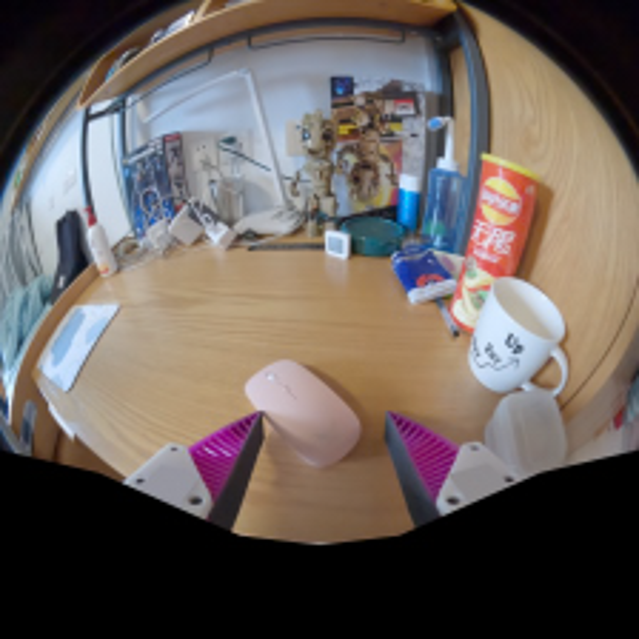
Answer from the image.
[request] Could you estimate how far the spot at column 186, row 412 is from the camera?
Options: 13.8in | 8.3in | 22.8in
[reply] 8.3in
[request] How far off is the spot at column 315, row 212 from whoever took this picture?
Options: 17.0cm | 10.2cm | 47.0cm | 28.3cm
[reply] 47.0cm
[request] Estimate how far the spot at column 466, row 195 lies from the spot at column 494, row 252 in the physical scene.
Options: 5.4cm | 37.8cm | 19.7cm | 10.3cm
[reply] 19.7cm
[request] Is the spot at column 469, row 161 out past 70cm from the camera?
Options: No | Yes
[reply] No
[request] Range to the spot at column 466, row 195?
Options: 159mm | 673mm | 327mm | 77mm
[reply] 327mm
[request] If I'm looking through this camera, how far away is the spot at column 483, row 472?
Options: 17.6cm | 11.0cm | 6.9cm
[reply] 6.9cm
